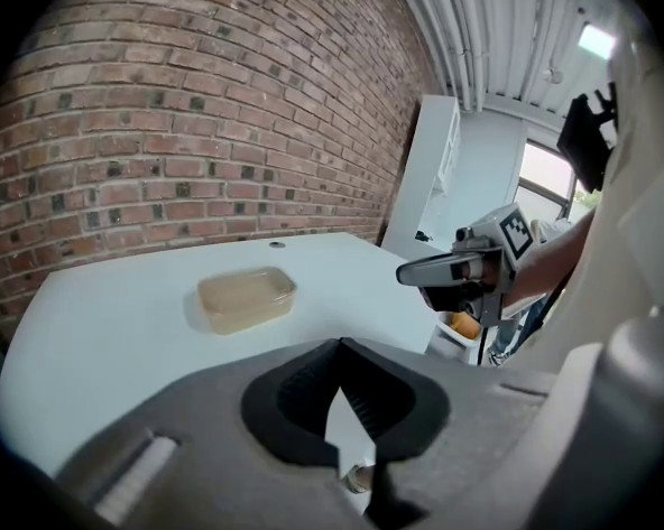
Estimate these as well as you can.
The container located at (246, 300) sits 27.3 centimeters from the camera.
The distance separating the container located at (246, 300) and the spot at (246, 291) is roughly 3.4 centimeters.
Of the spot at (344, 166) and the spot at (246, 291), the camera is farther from the spot at (344, 166).
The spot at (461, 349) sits 63.7 centimeters from the camera.
